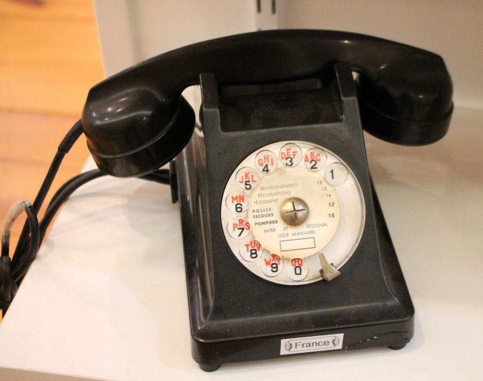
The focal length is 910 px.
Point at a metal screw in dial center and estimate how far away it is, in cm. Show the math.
Position in the image: (294, 211)
Edge pixels: (287, 199), (301, 224)
Size in pixels = sqrt((301 - 287)^2 + (224 - 199)^2) = 29 px
Actual size: about 1.7 cm
Depth = focal length * actual size / size in pixels = 910 * 1.7 / 29 = 53.3 cm
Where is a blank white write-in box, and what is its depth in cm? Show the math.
Position in the image: (297, 244)
Edge pixels: (280, 246), (314, 242)
Size in pixels = sqrt((314 - 280)^2 + (246 - 242)^2) = 34 px
Actual size: about 2.1 cm
Depth = focal length * actual size / size in pixels = 910 * 2.1 / 34 = 56.2 cm
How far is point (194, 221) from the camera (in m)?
0.586
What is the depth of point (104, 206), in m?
0.671
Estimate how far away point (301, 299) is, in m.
0.536
